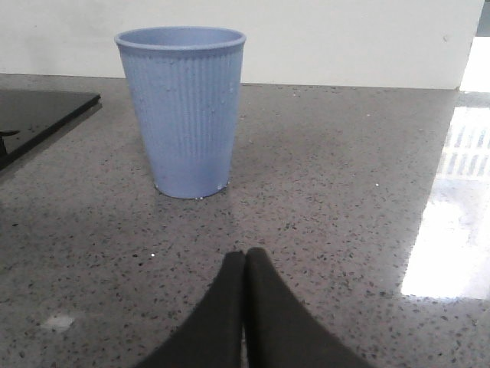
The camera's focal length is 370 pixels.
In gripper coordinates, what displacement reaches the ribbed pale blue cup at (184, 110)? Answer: 3.8 centimeters left, 2.7 centimeters up, 13.2 centimeters forward
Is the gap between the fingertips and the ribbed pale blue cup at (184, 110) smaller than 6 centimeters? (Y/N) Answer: N
